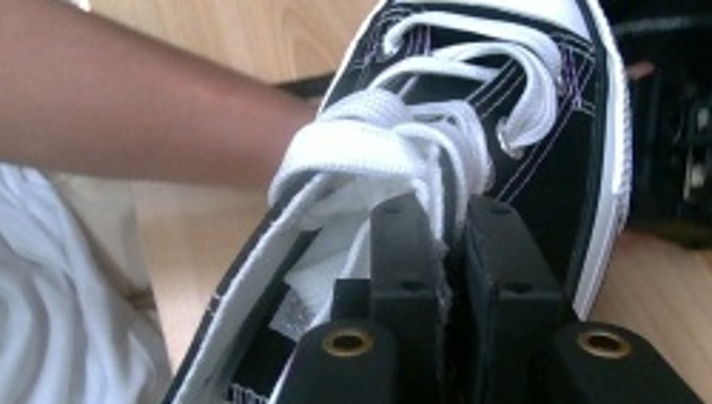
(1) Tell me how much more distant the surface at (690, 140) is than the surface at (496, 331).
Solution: Approximately 15.7 centimeters.
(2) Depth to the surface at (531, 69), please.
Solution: It's 15.0 centimeters away.
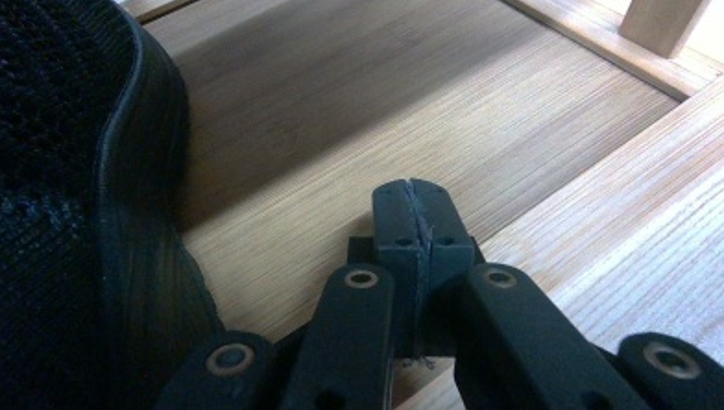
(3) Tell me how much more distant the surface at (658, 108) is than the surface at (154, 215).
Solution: Approximately 2.8 centimeters.
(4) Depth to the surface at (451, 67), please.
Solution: It's 15.1 centimeters away.
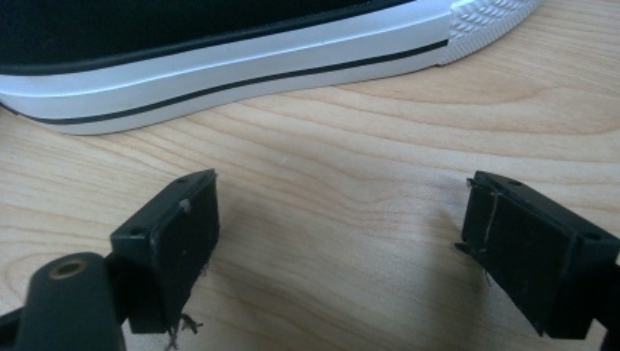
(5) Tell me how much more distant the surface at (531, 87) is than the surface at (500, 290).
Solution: Approximately 3.7 centimeters.
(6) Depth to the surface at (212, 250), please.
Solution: It's 10.0 centimeters away.
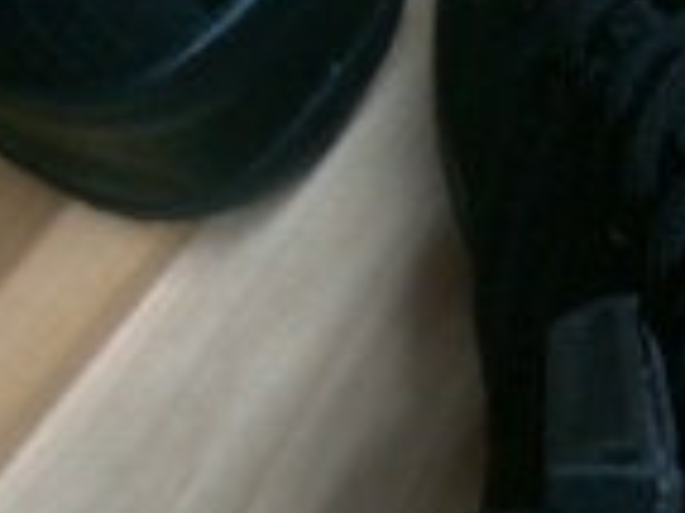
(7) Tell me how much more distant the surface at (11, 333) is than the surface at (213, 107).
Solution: Approximately 3.3 centimeters.
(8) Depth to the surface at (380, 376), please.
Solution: It's 21.2 centimeters away.
